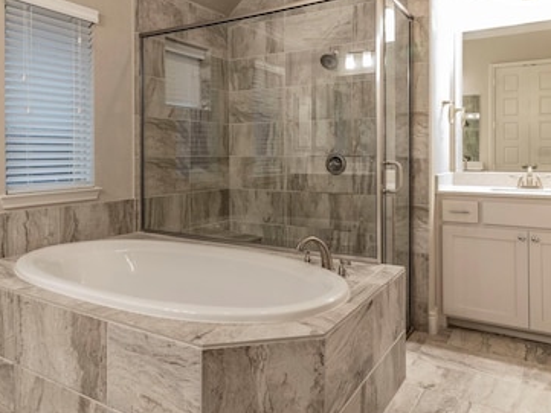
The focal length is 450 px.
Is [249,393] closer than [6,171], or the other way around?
[249,393]

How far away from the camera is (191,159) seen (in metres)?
3.36

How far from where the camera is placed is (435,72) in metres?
2.83

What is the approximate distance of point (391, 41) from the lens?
98.5 inches

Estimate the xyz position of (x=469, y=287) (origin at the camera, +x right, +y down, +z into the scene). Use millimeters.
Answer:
(1167, 479, 2876)

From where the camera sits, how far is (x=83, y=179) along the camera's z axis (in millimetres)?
2788

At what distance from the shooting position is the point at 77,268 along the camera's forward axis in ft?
7.94

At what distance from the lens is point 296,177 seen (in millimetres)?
3215

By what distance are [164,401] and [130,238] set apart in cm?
160

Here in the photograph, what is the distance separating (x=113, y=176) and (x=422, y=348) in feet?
7.15

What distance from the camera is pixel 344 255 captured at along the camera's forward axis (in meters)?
2.69

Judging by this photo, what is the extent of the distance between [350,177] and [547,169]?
1344 mm

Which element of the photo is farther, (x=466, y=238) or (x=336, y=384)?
(x=466, y=238)

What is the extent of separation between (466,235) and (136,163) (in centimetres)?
221

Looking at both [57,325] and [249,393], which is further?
[57,325]

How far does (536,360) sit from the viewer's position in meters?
2.58

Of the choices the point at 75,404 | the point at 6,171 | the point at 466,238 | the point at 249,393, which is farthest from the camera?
the point at 466,238

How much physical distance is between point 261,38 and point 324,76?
508mm

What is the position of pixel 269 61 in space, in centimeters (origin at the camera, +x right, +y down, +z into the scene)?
(-5, -105, 318)

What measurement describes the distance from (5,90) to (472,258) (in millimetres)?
2845

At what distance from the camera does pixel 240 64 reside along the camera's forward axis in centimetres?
321

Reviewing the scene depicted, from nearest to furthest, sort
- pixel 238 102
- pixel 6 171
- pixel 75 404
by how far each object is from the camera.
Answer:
pixel 75 404, pixel 6 171, pixel 238 102

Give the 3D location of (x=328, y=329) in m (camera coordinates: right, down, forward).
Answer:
(0.16, 0.38, 1.47)
